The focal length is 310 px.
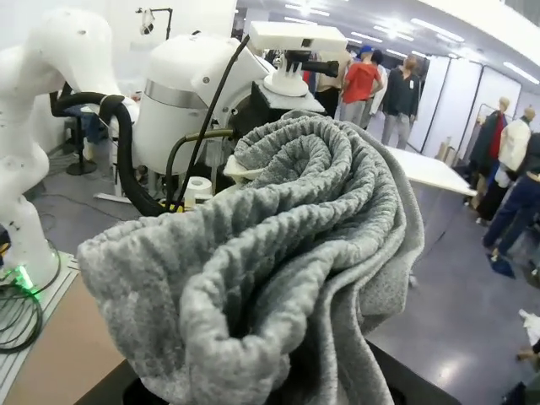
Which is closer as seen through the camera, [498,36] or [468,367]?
[468,367]

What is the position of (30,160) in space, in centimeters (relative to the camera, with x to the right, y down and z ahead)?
(-61.7, -13.1, 61.3)

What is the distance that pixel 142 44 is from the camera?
2507 mm

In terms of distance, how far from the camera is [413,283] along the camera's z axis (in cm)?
212.9

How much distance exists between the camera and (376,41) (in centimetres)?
538.7

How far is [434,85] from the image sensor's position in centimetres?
507.7

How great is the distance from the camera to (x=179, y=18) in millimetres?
3286

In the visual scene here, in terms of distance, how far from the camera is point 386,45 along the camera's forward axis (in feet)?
17.65

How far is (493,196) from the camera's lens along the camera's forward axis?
305.5 centimetres

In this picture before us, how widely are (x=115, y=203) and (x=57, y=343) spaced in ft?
7.30

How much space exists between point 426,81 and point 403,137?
7.861ft

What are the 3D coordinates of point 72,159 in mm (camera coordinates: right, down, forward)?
(-2331, -607, 3061)

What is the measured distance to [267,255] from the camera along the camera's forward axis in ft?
0.27

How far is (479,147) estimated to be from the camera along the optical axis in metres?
3.24

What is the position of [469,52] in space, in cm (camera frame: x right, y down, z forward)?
(378.5, -300.7, 436.4)

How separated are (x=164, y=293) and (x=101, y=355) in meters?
0.56

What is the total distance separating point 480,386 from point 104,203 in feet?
10.42

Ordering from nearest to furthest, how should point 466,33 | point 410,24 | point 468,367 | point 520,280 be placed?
point 468,367 < point 520,280 < point 466,33 < point 410,24

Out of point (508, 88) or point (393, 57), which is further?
point (393, 57)

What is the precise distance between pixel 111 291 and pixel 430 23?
5493mm

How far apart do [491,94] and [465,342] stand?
4.11 metres

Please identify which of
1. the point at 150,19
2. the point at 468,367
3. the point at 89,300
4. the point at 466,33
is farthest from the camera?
the point at 466,33

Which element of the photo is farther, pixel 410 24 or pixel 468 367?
pixel 410 24
